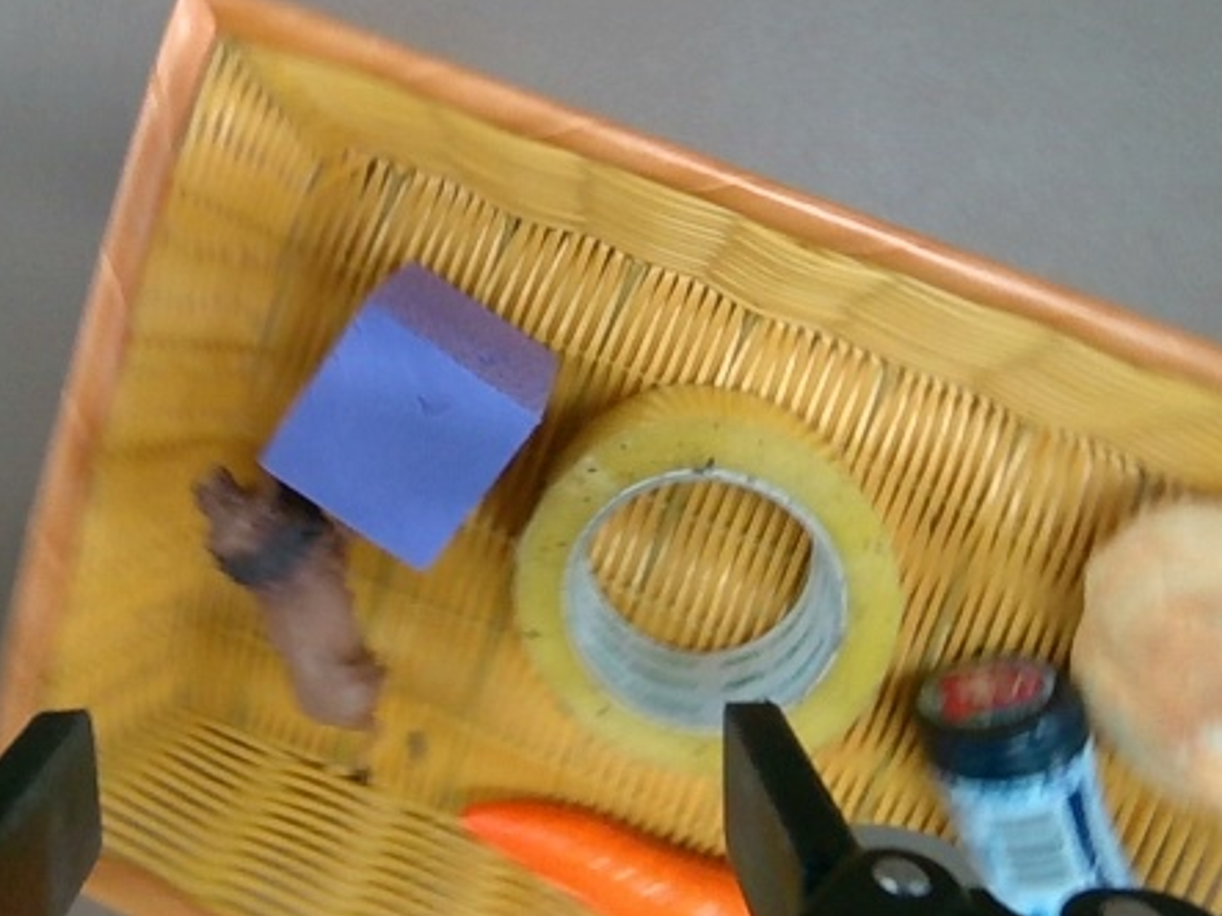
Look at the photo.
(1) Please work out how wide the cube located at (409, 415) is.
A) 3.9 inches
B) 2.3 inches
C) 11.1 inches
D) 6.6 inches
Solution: B
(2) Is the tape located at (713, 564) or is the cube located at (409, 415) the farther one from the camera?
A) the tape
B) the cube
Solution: A
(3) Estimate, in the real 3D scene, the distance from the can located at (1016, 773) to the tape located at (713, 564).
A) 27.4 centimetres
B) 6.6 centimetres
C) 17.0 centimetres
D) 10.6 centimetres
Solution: D
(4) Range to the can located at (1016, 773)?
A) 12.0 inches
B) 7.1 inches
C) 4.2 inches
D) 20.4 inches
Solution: A
